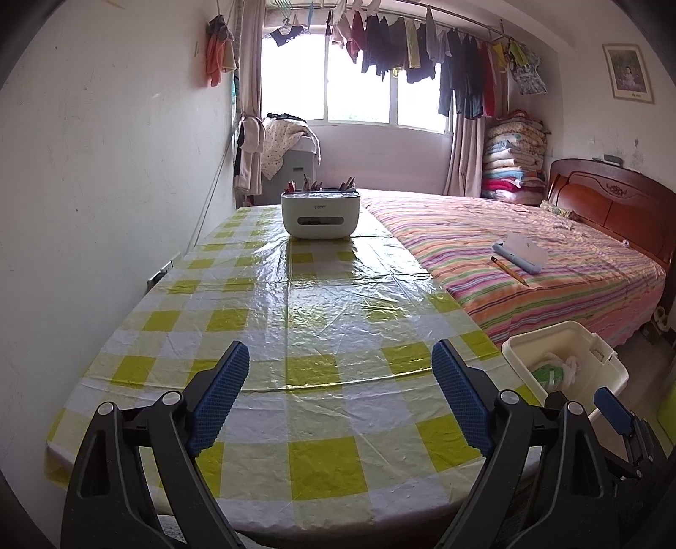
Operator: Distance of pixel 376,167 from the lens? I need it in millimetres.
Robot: Somewhere near 2697 mm.
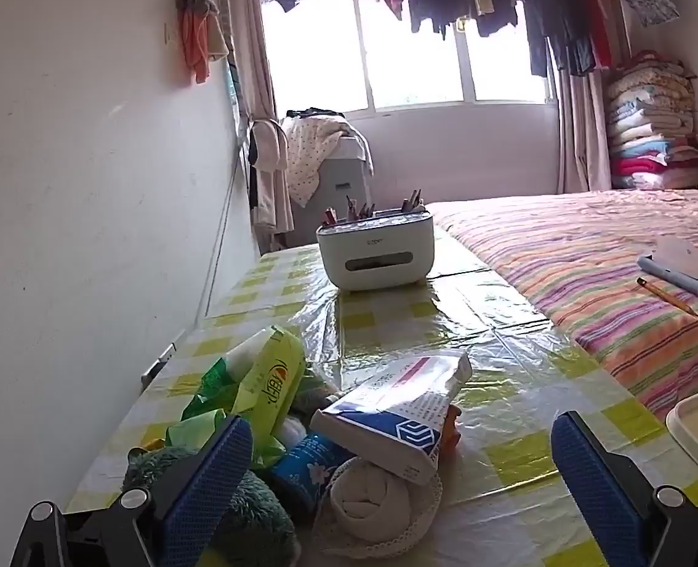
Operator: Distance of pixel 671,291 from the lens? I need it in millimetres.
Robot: Somewhere near 412 mm.
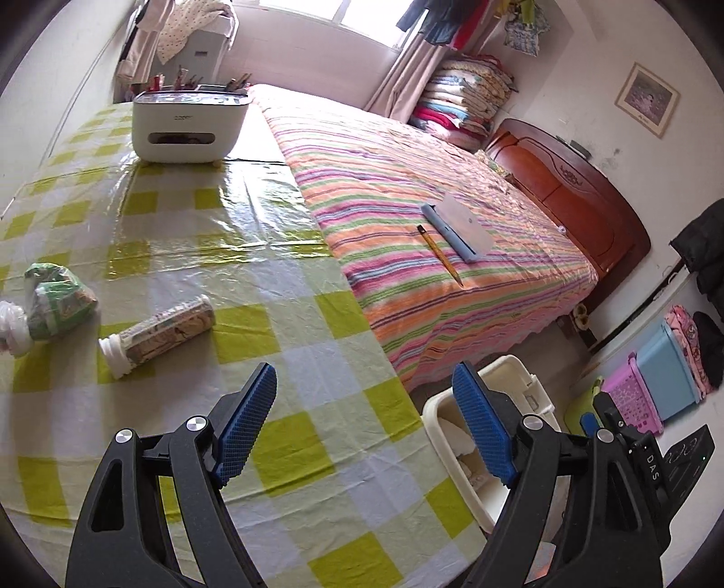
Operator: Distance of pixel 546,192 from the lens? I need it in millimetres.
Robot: Somewhere near 1747 mm.
